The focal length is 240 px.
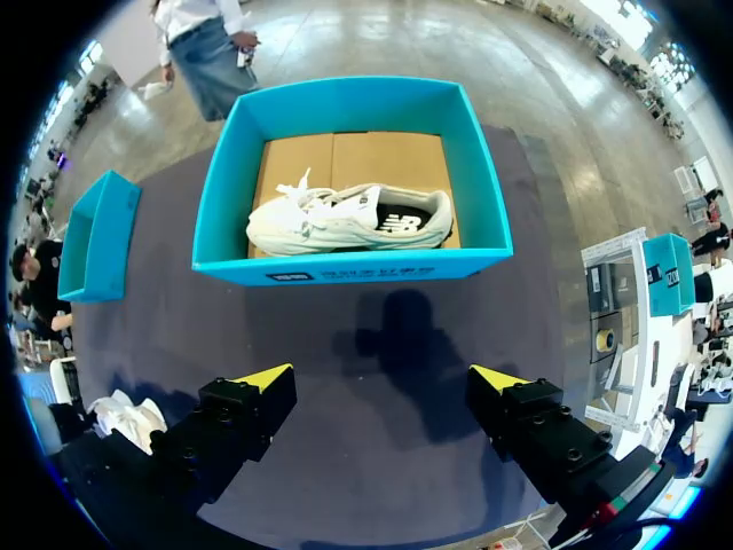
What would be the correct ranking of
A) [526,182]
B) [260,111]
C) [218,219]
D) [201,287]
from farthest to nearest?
[526,182] > [201,287] > [260,111] > [218,219]

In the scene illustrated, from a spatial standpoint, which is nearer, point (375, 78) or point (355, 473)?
point (375, 78)

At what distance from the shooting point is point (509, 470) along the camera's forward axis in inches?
12.85

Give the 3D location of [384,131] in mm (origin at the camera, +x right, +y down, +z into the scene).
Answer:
(3, -290, 400)

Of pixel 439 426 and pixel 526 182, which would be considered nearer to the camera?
pixel 439 426

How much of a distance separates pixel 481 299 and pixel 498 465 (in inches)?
13.37

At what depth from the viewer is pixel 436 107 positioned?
0.332 m

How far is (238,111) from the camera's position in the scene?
0.264 m

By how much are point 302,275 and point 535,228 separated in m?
0.426

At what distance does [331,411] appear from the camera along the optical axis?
1.096ft

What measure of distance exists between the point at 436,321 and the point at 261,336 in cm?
27.9

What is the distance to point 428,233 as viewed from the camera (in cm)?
28.0

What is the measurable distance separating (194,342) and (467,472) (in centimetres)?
56.2

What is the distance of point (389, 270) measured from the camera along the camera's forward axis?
29.1 cm

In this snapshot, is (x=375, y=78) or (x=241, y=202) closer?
(x=375, y=78)

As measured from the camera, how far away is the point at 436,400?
1.134 feet

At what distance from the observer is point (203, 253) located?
0.764 feet

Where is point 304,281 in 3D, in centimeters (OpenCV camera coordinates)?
(-11.1, -0.1, 33.0)

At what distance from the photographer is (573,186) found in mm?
1345

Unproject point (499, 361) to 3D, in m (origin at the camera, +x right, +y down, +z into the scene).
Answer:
(0.199, 0.136, 0.360)

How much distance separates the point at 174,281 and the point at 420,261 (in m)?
0.460

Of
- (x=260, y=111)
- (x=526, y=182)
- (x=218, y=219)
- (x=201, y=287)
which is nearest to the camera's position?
(x=218, y=219)

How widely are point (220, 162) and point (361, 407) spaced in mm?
420
